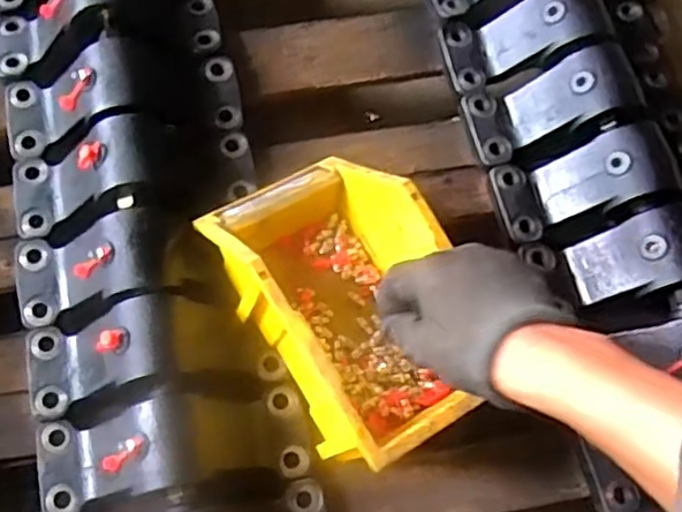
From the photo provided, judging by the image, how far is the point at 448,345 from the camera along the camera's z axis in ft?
1.448

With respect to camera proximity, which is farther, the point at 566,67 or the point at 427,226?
the point at 566,67

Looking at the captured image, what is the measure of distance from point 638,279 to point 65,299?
50.4 centimetres

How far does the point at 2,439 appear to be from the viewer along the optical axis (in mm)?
590

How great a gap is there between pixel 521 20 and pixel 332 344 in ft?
1.247

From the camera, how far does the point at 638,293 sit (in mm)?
671

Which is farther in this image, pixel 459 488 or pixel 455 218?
pixel 455 218

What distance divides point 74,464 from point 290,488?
0.590 feet

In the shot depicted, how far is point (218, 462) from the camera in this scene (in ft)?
1.862

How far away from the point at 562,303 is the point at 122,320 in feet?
1.313

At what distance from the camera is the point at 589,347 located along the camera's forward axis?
40.6 cm

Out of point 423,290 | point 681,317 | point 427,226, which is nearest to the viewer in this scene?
point 423,290

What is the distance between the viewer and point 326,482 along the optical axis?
609 millimetres

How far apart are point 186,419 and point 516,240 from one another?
1.165 feet

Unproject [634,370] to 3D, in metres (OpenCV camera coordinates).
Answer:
(0.150, 0.060, 0.390)

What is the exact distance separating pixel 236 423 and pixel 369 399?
0.378 feet

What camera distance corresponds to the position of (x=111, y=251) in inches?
22.65

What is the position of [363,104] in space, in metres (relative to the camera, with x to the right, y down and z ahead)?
(0.025, -0.182, 0.887)

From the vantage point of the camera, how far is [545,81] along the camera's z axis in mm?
729

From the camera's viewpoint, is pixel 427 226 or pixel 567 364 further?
pixel 427 226

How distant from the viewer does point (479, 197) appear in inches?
28.70

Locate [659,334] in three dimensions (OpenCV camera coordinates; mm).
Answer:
(271, 69, 654)

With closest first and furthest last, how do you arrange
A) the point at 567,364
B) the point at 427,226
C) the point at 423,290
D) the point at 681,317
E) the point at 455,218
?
1. the point at 567,364
2. the point at 423,290
3. the point at 427,226
4. the point at 681,317
5. the point at 455,218
